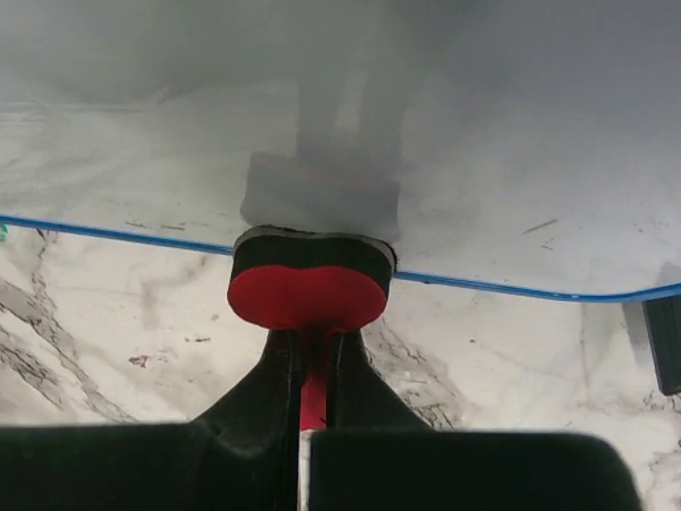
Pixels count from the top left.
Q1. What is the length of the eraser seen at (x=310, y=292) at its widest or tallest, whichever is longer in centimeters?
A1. 3.5

